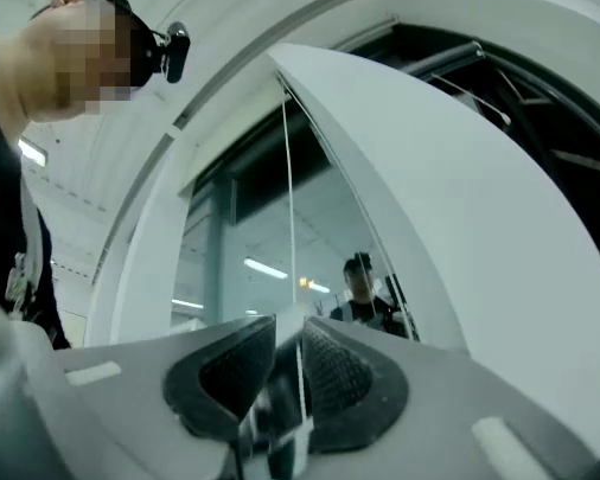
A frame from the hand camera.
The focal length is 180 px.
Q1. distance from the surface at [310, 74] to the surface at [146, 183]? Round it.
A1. ~178 cm

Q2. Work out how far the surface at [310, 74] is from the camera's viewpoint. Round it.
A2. The surface at [310, 74] sits about 23 cm away.

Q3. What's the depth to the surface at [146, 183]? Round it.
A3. About 127 cm from the camera.

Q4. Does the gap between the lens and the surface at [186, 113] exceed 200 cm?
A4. Nope.

